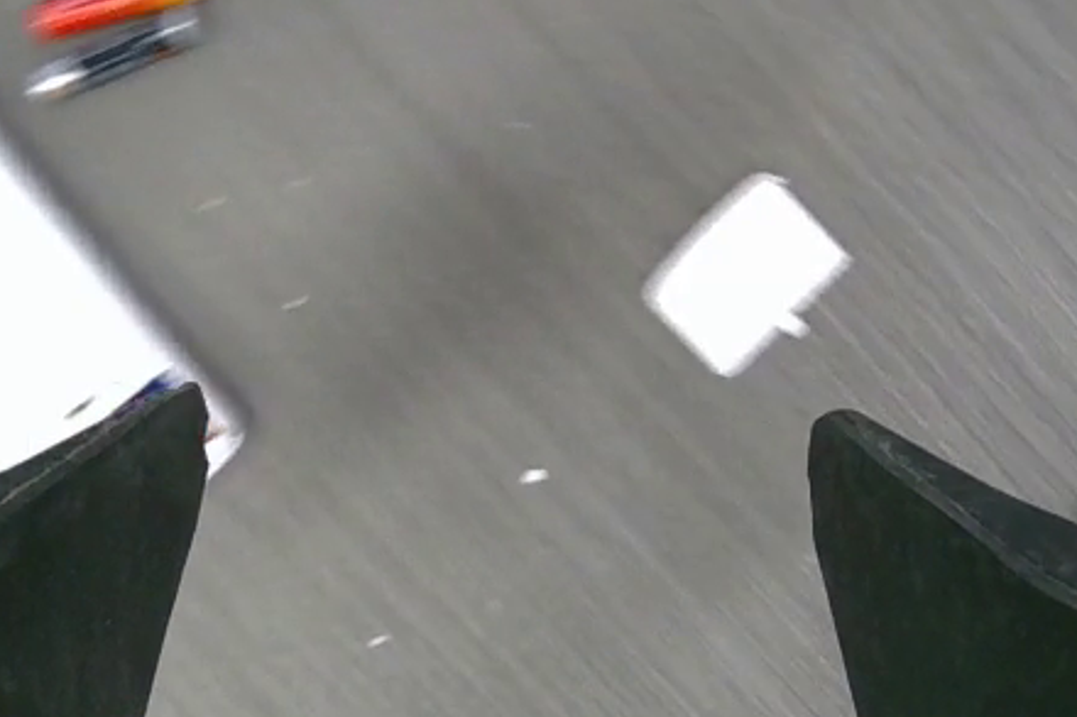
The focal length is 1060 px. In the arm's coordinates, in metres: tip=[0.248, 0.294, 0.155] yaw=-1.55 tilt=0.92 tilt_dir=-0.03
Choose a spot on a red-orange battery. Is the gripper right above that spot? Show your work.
Red-orange battery: at (108, 3)
Where the gripper would land: (479, 384)
Gap right in the image ≈ -0.097 m
Gap up in the image ≈ 0.100 m
Image right, in the arm's axes = (cos(yaw), sin(yaw)) = (cos(-1.55), sin(-1.55)) = (0.021, -1.000)
Image up, in the arm's axes = (-sin(yaw), cos(yaw)) = (1.000, 0.021)
Move = gap right · image right + gap up · image up = -0.097 · (0.021, -1.000) + 0.100 · (1.000, 0.021) = (0.098, 0.099) m
Target = tip + move = (0.248, 0.294) + (0.098, 0.099) = (0.346, 0.393) m
Length of the move = √(0.098² + 0.099²) = 0.139 m
Lined up (within 0.02 m)? 0.139 ≥ 0.02, so no
